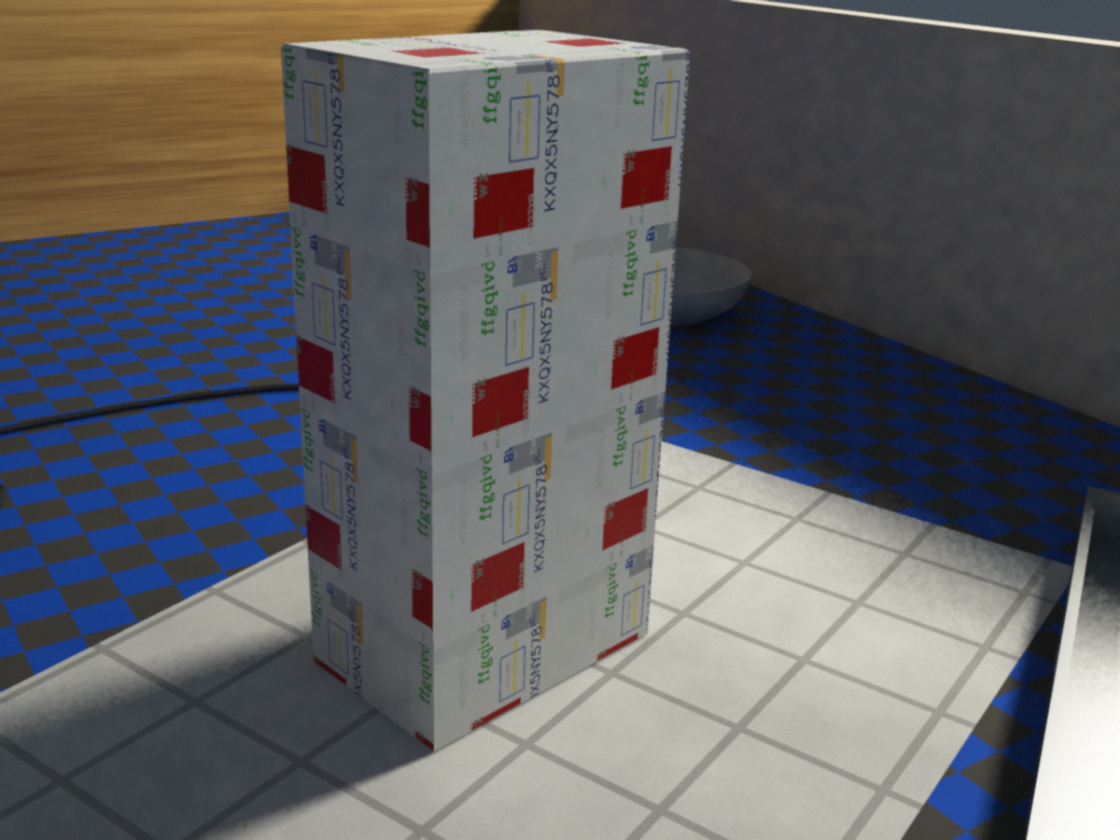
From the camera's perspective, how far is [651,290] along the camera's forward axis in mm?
339

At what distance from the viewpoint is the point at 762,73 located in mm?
739

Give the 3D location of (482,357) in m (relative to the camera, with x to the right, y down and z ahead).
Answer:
(-0.019, -0.015, 0.299)

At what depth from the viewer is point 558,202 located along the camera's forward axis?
30.2 centimetres

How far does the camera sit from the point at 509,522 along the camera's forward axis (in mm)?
325

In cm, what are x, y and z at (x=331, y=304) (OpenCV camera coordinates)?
(-5.9, -3.0, 31.2)

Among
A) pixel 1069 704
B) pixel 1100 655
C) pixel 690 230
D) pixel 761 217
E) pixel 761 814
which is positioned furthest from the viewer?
pixel 690 230

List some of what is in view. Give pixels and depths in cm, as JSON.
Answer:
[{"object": "box", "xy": [480, 356], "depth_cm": 29.9}]

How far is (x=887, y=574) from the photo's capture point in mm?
432

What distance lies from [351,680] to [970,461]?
0.300m

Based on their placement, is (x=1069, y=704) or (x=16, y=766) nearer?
(x=16, y=766)

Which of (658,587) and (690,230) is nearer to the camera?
(658,587)

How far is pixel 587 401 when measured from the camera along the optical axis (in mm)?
333

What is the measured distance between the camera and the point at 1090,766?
0.332m

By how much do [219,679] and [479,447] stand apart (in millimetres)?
119

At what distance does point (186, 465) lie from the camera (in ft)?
1.627

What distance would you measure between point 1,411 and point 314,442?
0.273 metres

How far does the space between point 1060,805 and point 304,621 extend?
0.229 metres
